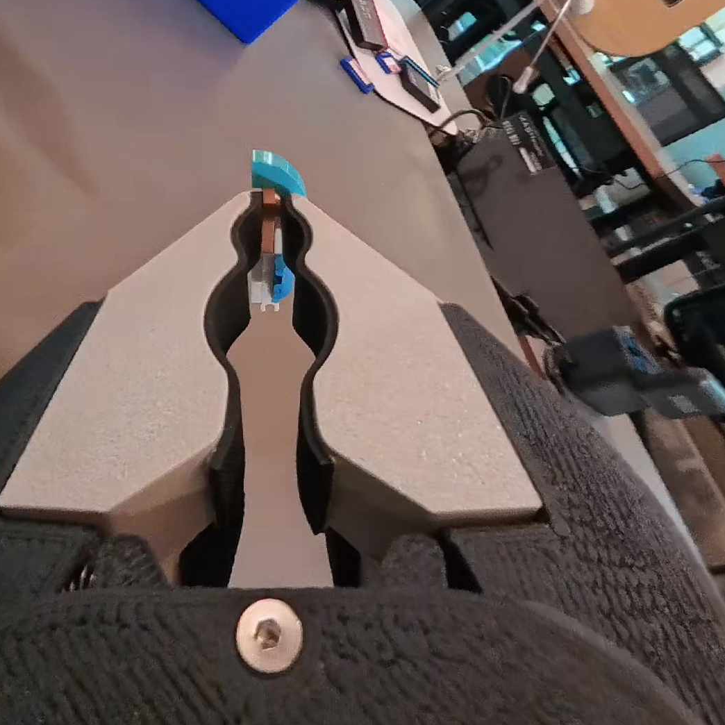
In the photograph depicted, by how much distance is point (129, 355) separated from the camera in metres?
0.083

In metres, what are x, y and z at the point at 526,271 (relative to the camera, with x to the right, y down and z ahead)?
(0.157, -0.097, 0.578)

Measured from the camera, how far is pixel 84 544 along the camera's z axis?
2.47 inches

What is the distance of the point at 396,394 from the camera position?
83mm

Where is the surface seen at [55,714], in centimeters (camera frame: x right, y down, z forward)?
(-2.5, 2.8, 4.9)

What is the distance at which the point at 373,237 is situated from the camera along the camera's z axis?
36.4cm

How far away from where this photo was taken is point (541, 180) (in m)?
0.591

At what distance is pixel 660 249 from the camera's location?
1896mm

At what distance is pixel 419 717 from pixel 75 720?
28 millimetres

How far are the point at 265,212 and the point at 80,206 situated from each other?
11.2 cm

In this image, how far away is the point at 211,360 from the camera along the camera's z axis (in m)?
0.083

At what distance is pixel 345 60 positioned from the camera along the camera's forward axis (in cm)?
43.9

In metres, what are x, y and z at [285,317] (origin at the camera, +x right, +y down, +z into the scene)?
(-0.038, -0.024, 0.266)

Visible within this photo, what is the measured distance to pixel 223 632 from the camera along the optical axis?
0.055 metres
